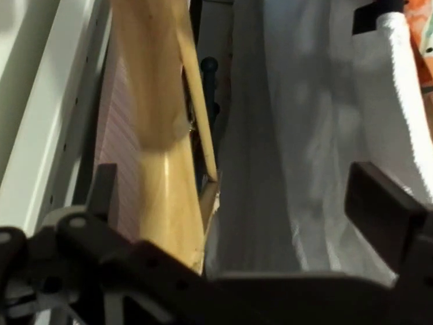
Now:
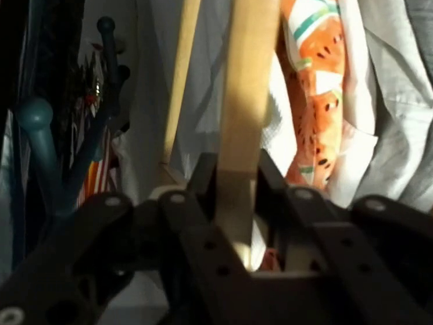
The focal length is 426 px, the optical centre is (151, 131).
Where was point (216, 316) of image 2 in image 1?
on the gripper
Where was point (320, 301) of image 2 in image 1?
on the gripper
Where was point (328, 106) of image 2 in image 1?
out of view
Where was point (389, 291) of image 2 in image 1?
on the gripper
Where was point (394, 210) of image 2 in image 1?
on the gripper
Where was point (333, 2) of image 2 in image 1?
out of view
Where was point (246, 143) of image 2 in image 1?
moved
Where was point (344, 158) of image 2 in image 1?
out of view
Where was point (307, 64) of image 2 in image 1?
out of view
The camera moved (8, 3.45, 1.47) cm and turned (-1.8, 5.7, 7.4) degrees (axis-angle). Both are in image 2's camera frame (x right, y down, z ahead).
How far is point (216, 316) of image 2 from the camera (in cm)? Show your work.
Same point in image 1: it moves with the camera, so can't triangulate
Depth by eye ≈ 7.5 cm
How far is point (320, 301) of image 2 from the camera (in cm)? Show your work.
Same point in image 1: it moves with the camera, so can't triangulate
Depth by eye ≈ 8.8 cm
